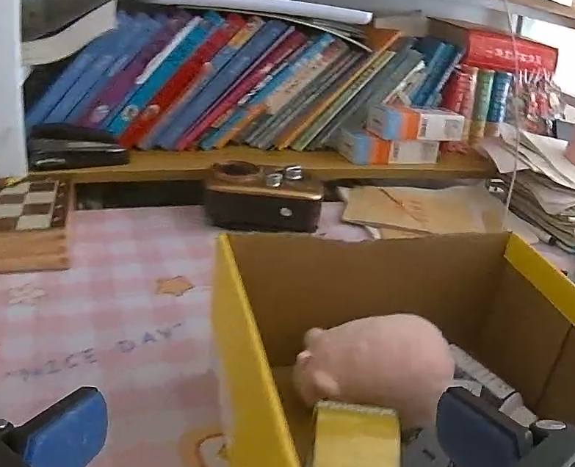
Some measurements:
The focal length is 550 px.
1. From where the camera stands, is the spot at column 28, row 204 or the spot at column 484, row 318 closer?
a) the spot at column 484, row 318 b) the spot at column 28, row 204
a) the spot at column 484, row 318
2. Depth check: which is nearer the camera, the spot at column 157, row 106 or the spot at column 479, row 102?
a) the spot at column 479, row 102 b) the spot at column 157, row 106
b) the spot at column 157, row 106
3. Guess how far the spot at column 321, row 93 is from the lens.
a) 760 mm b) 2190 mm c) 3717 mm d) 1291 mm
a) 760 mm
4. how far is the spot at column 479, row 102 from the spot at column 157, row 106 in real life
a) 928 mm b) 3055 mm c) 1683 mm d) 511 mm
d) 511 mm
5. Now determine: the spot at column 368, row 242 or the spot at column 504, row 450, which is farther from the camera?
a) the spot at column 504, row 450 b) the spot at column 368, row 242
b) the spot at column 368, row 242
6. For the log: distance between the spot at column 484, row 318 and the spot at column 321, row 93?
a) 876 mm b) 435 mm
b) 435 mm
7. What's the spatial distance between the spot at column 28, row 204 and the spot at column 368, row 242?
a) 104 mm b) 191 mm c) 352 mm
c) 352 mm
